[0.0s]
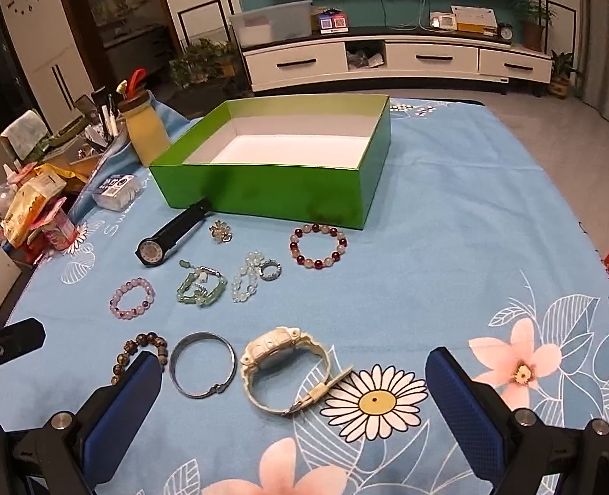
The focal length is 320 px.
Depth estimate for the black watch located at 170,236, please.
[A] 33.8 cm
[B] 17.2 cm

A

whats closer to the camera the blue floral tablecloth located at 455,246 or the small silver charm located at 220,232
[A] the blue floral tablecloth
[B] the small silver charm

A

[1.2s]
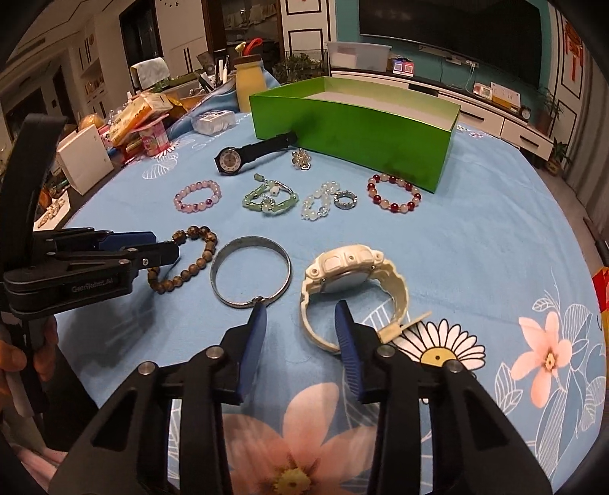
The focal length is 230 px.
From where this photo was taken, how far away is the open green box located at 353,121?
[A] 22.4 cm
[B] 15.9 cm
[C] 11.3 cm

A

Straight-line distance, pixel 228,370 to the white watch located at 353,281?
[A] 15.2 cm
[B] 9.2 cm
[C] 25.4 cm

B

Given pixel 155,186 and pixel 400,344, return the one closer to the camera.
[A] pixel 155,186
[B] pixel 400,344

B

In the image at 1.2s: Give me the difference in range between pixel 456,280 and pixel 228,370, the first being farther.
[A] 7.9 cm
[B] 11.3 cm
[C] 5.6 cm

A

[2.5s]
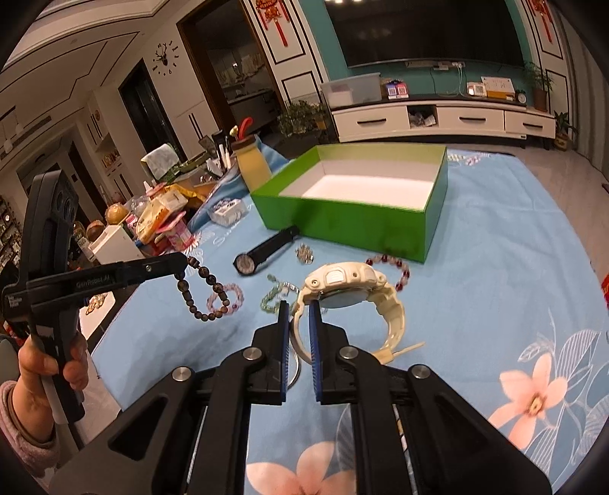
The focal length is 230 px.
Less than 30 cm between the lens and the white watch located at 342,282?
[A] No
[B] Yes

B

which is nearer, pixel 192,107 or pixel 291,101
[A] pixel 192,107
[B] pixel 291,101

B

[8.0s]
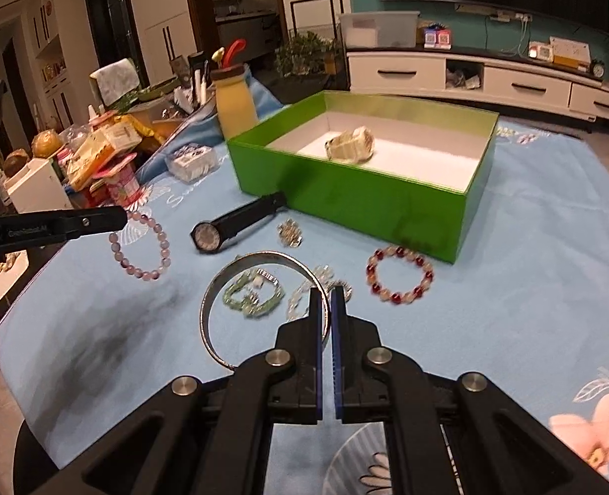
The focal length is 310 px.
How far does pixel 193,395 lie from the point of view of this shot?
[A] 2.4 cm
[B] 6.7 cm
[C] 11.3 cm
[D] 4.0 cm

B

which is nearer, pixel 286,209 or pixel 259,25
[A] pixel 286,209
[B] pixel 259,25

A

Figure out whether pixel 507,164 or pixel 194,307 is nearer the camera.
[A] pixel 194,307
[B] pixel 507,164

A

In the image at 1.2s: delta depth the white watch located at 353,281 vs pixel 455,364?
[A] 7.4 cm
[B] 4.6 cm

A

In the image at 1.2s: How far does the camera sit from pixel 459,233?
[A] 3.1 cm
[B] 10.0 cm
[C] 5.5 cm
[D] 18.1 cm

D

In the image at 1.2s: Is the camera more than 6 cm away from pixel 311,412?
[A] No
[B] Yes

B

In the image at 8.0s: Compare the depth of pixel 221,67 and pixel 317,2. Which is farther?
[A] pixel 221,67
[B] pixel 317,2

B

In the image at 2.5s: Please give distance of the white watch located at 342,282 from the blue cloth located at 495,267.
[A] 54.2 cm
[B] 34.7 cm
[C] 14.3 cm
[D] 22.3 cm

D

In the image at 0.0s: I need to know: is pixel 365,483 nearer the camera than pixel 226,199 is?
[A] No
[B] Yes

B

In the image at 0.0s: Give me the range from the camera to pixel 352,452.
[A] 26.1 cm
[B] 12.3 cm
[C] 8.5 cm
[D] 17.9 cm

D

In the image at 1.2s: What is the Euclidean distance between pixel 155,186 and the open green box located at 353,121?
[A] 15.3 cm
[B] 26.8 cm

B

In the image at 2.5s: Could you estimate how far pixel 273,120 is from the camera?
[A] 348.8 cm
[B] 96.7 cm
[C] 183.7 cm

A

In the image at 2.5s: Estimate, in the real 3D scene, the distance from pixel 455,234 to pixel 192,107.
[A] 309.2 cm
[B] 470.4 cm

A

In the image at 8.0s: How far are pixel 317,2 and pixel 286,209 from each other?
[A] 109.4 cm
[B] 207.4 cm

B

